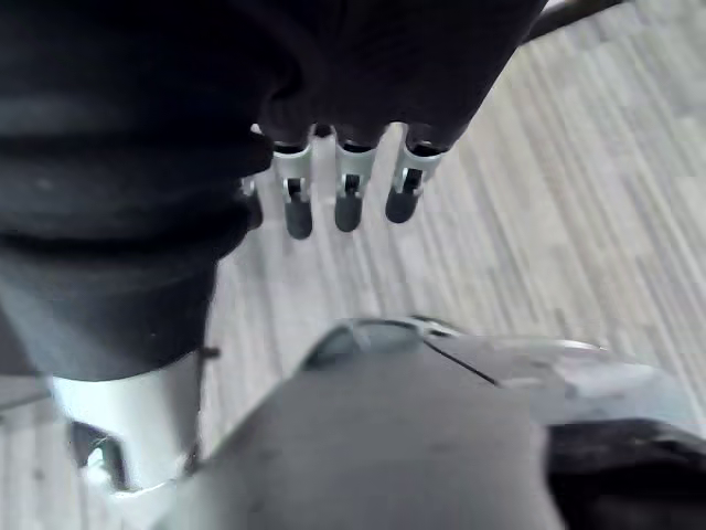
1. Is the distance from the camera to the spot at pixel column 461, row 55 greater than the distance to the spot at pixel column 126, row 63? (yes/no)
yes
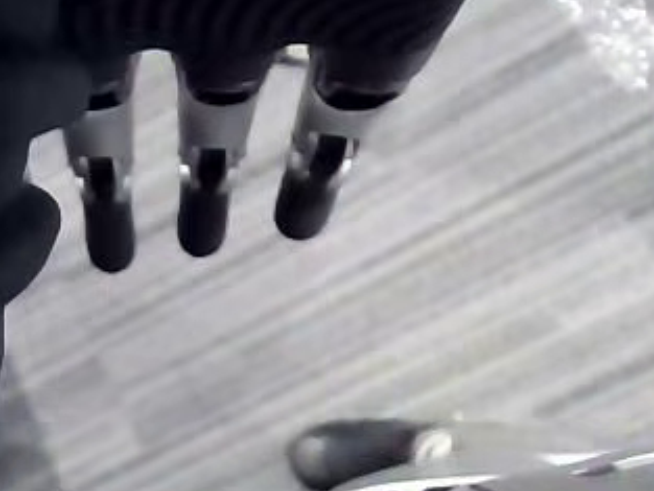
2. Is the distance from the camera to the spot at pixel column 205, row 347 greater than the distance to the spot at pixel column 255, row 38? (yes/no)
yes
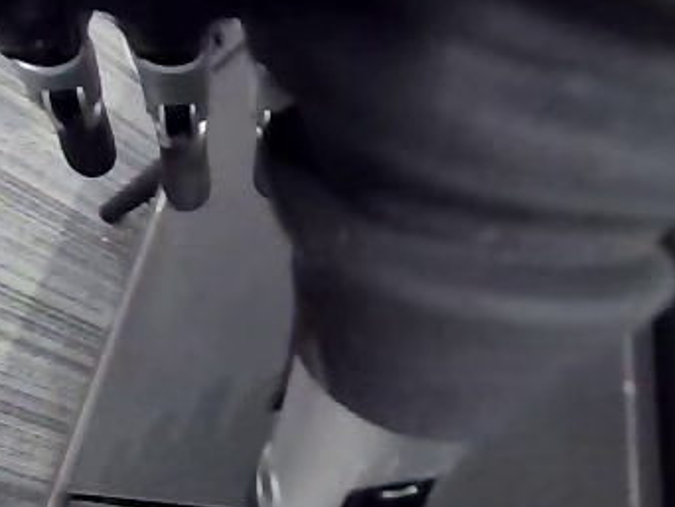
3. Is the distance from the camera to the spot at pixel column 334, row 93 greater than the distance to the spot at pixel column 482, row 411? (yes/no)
no
